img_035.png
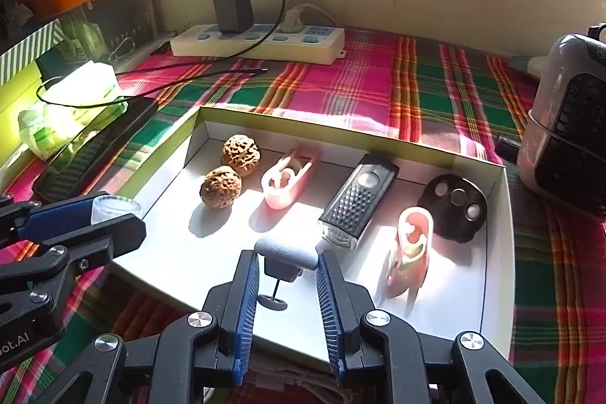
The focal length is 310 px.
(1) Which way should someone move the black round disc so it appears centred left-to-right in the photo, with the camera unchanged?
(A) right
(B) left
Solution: (B) left
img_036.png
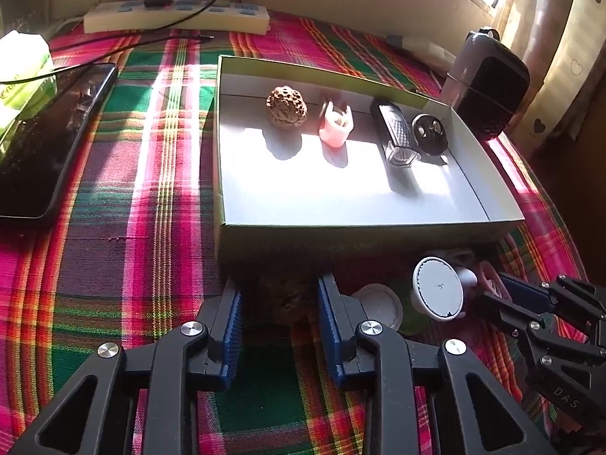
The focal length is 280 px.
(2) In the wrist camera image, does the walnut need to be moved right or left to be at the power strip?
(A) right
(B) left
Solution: (B) left
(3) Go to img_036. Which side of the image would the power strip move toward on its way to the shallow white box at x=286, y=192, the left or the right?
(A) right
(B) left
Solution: (A) right
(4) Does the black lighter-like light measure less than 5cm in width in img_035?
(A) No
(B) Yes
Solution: (B) Yes
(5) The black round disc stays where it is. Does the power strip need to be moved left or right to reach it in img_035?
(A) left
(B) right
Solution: (B) right
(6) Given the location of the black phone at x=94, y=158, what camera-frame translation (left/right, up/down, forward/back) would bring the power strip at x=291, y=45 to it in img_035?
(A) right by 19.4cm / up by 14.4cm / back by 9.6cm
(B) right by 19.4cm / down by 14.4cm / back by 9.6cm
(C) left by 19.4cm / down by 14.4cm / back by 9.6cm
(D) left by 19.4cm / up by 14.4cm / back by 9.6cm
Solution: (C) left by 19.4cm / down by 14.4cm / back by 9.6cm
